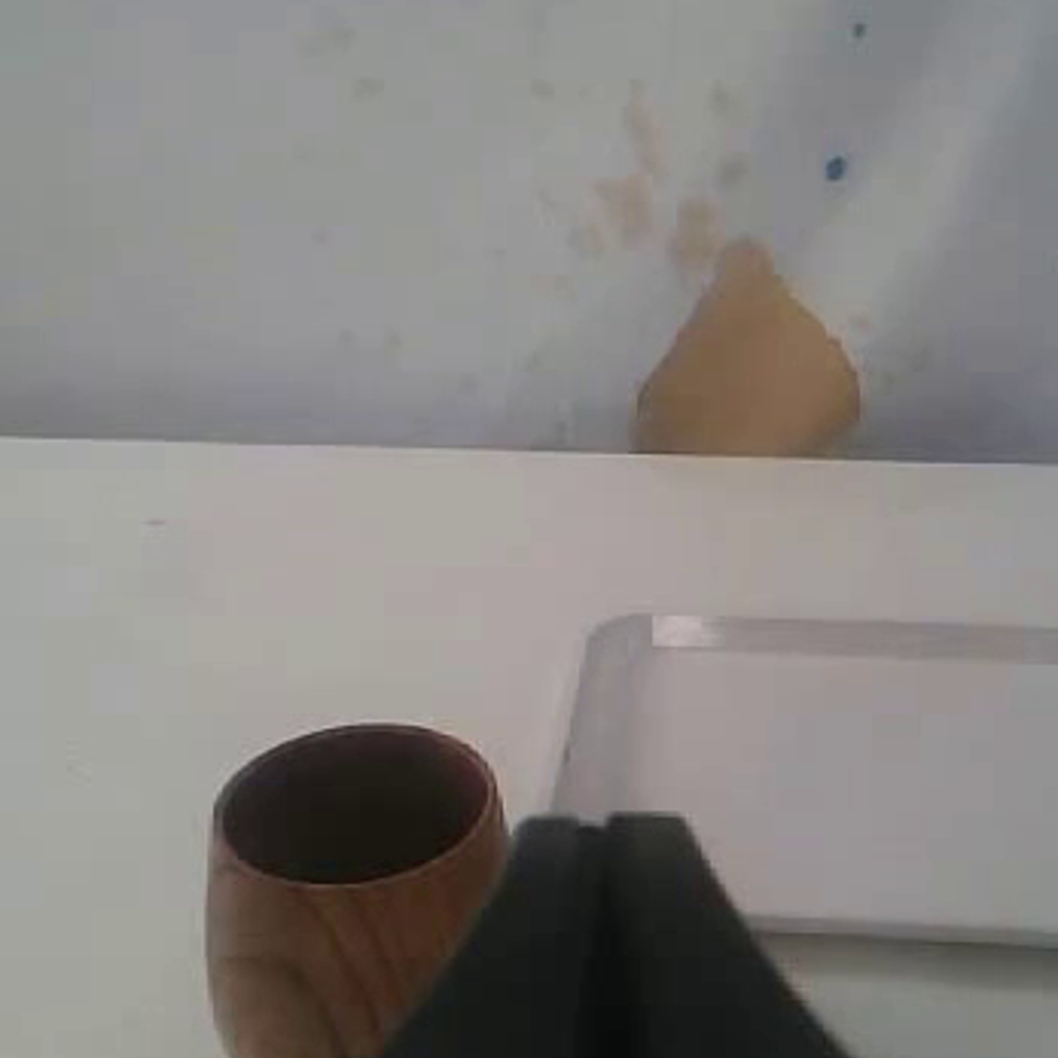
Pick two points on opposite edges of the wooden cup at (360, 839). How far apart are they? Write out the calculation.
True span ≈ 8.6 cm
Edge pixels: (222, 1037), (436, 733)
Span in pixels = √((436 - 222)² + (1037 - 733)²) = 372 px
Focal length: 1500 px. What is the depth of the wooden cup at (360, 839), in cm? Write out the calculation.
Depth = focal length · true span / span in pixels = 1500 · 8.6 / 372 = 34.7 cm
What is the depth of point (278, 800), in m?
0.374
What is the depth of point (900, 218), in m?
0.718
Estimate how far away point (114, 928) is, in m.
0.425
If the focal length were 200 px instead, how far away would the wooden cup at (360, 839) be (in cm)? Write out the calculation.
Depth = focal length · true span / span in pixels = 200 · 8.6 / 372 = 4.6 cm
